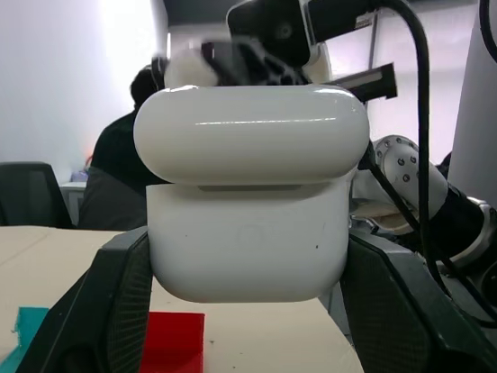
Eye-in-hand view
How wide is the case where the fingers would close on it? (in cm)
5.0 cm
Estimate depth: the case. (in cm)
8.3 cm
